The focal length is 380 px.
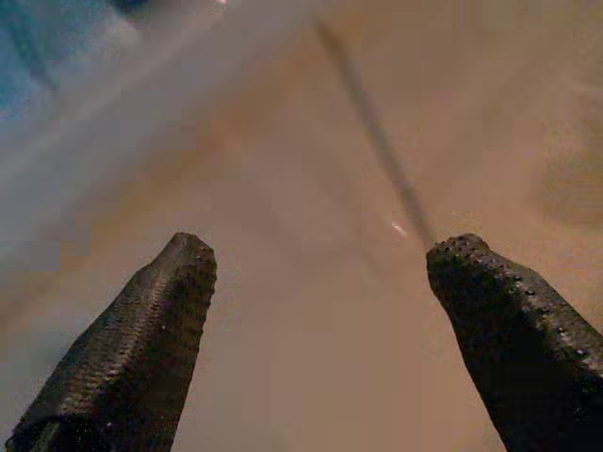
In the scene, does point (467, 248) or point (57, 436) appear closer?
point (57, 436)

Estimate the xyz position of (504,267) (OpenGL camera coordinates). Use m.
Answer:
(0.043, -0.010, -0.077)

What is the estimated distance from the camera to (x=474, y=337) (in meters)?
0.082

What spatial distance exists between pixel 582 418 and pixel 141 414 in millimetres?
70

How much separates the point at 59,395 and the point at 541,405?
0.078m

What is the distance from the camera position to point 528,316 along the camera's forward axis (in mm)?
67

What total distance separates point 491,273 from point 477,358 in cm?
1.9

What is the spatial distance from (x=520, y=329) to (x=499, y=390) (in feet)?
0.048

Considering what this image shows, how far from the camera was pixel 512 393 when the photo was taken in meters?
0.070

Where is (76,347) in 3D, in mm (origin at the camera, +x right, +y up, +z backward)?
(-37, -21, -63)

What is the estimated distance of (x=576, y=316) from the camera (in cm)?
6.5

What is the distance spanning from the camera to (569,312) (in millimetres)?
66

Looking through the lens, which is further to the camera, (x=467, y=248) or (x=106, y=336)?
(x=467, y=248)

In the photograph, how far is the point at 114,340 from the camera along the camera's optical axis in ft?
0.207

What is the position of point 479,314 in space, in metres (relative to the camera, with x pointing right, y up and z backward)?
(0.039, -0.020, -0.081)

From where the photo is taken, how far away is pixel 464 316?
0.281 ft

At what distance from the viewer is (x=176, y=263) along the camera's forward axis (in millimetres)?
83

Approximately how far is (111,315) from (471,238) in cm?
8.1

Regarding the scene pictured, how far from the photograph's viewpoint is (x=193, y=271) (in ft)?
0.280

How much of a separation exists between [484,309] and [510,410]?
0.019 m

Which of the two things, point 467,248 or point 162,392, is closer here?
point 162,392
